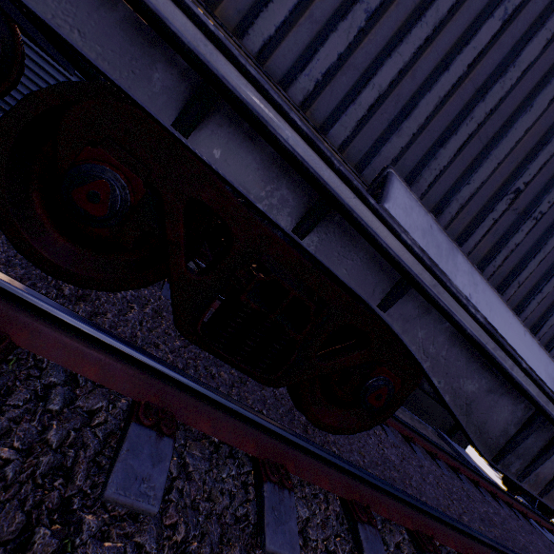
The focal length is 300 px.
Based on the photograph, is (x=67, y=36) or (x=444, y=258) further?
(x=444, y=258)

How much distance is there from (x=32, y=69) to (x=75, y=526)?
6736mm

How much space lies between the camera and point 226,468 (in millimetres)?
1579

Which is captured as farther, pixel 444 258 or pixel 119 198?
pixel 444 258

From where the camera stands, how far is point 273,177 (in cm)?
143

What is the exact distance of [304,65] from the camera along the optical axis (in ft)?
4.60

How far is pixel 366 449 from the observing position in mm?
3329

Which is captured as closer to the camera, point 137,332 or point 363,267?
point 363,267

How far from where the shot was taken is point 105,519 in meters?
1.05

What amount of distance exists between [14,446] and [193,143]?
4.22 ft

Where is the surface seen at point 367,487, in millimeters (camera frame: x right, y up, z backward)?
(637, -1475, -2163)

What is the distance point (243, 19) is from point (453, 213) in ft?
5.00

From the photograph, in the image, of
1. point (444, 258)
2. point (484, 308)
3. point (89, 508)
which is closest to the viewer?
point (89, 508)

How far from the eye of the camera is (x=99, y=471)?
3.75 feet

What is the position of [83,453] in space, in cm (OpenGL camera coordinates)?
(-73, -67, -115)

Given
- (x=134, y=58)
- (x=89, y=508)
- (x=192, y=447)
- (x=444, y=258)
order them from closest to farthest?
(x=89, y=508)
(x=134, y=58)
(x=192, y=447)
(x=444, y=258)

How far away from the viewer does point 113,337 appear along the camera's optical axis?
55.2 inches

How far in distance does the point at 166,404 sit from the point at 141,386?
152 mm

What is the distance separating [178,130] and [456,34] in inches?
60.5

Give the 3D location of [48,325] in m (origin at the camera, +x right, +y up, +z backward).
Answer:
(-0.99, -0.21, -1.30)

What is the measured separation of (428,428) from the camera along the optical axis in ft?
30.5

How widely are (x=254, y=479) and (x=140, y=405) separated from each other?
0.76 m

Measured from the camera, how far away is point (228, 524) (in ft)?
4.46
